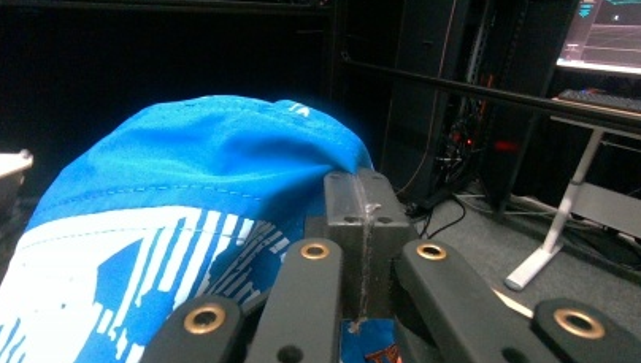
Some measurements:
The distance from the camera to the point at (x=389, y=165) is 1.7 meters.
The straight-line distance between the point at (x=506, y=13) and the point at (x=2, y=116) is 2.2 meters.
The 3D distance between the point at (x=389, y=165) and the point at (x=481, y=273) comes to 0.6 meters.
The depth at the point at (x=505, y=68) is 1.9 meters.
The actual distance between the point at (x=59, y=46) and the point at (x=505, y=68) is close to 2.0 meters.
Of the two, the point at (x=59, y=46) and the point at (x=506, y=13), the one nearest the camera is the point at (x=59, y=46).
The front-to-back separation from the point at (x=2, y=116) back to the point at (x=481, y=273) is 0.5 meters.
The camera's distance to the point at (x=173, y=257) comes out to 0.1 meters.
